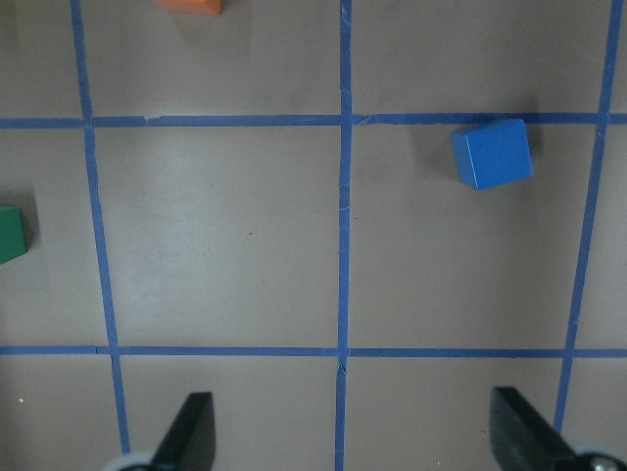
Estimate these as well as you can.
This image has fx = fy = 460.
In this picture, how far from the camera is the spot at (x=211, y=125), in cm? 43.1
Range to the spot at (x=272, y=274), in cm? 46.6
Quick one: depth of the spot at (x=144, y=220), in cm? 45.5
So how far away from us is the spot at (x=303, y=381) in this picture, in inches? 19.5
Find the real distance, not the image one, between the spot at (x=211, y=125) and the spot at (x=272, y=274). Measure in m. 0.158
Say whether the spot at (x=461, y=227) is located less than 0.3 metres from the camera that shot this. no
